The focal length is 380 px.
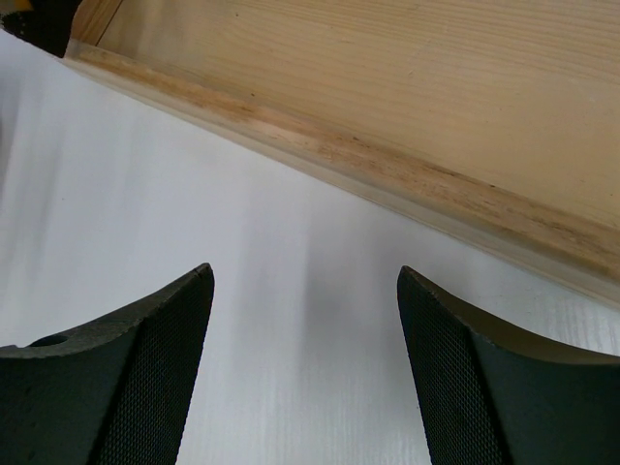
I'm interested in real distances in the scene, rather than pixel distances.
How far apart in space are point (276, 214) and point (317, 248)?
3.7 centimetres

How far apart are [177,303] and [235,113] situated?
0.129 m

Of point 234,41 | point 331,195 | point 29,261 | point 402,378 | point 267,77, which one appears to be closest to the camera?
point 402,378

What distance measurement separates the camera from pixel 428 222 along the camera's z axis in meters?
0.189

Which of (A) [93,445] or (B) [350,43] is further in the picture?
(B) [350,43]

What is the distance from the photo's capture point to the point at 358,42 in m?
0.244

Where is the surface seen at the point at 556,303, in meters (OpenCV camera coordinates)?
(0.111, 0.033, 0.171)

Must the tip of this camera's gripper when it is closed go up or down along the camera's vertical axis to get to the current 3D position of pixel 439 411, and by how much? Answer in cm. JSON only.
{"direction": "down", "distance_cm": 3.1}

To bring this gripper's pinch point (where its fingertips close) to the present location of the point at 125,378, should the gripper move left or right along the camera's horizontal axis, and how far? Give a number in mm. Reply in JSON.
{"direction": "left", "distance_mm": 37}

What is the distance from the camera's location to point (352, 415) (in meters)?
0.194

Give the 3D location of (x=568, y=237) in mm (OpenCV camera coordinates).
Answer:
(89, 2, 131)

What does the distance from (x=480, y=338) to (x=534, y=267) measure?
0.341 ft

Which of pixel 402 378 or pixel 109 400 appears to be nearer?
pixel 109 400

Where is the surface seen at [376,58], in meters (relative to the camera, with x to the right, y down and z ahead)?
(0.041, -0.108, 0.236)

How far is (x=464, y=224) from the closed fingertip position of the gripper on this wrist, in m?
0.069

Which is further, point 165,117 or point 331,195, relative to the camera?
point 165,117

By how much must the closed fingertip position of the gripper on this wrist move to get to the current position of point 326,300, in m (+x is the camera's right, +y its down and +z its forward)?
(0.012, 0.021, 0.065)

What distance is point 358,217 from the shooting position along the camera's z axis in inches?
8.62

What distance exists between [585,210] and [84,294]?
1.086 feet

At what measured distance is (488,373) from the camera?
0.246ft

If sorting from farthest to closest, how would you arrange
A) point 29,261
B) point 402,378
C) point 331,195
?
point 29,261
point 331,195
point 402,378

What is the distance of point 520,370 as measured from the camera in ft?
0.209

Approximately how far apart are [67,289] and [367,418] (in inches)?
10.10

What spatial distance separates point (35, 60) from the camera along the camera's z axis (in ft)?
1.372

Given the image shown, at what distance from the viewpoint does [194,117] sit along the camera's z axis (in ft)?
0.833

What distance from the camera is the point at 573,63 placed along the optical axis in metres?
0.189
